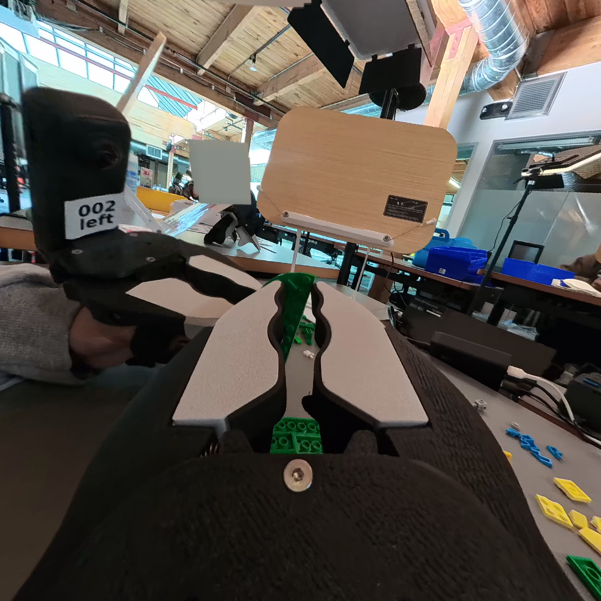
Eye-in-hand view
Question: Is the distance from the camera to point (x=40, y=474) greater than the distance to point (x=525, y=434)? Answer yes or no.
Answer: no

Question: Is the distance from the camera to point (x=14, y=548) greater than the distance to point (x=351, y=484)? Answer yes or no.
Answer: yes

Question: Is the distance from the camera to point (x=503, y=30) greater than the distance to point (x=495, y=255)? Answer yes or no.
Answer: yes

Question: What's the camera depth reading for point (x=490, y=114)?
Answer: 124.3 inches

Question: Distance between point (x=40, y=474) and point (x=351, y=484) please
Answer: 7.2 inches

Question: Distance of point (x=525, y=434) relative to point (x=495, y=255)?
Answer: 55.7 inches

